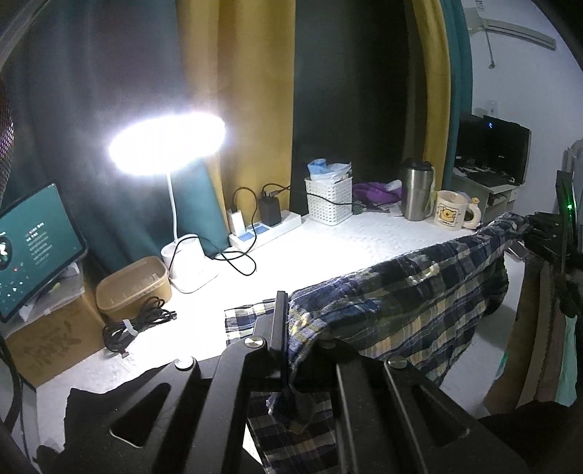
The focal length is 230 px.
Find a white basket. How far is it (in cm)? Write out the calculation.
Position in the image: (327, 213)
Endpoints: (307, 201), (351, 201)
Apparent size = 351 − 307 = 44 px
Physical size ≈ 12.0 cm
Depth = focal length × physical size / apparent size = 230 × 12.0 / 44 = 62.7 cm
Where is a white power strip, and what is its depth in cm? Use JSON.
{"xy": [290, 219], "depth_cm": 58.3}
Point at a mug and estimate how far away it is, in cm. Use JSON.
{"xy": [452, 206], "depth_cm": 46.1}
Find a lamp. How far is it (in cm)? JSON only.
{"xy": [163, 143], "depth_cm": 23.6}
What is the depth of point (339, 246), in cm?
50.4
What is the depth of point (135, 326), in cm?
30.3
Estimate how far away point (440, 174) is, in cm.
73.1
